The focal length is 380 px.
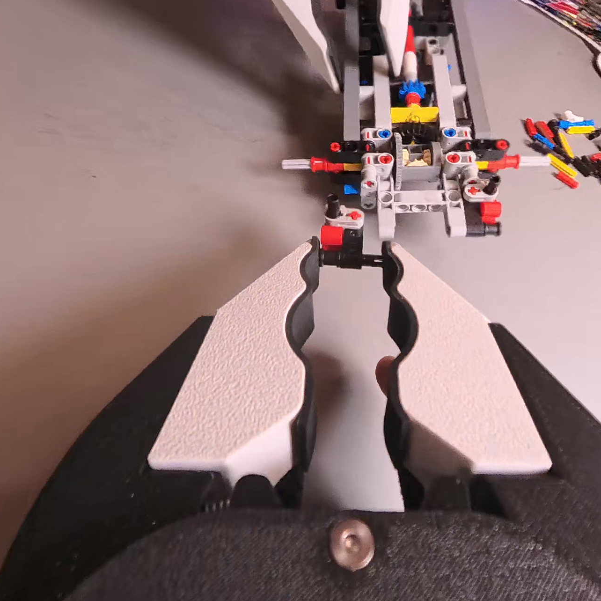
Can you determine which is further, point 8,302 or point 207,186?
point 207,186

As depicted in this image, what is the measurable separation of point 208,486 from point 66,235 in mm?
168

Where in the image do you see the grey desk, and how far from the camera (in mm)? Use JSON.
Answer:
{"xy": [99, 121], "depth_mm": 224}

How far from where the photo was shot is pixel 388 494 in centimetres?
14.8

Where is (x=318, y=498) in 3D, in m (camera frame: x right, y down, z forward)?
(0.008, 0.074, 0.148)

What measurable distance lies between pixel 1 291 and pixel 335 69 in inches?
7.19

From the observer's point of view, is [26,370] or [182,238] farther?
[182,238]

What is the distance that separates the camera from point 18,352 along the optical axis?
168mm

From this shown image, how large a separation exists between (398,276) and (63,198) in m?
0.174

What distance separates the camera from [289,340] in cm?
9.0

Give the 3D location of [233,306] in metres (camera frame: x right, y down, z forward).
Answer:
(-0.016, 0.001, 0.102)

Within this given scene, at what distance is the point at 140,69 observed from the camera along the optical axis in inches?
9.65

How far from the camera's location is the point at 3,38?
0.813 ft

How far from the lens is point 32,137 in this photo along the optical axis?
0.707 feet

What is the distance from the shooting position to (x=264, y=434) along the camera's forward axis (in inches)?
2.76

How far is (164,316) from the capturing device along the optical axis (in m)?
0.176

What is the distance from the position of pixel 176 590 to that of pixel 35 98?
0.266 m
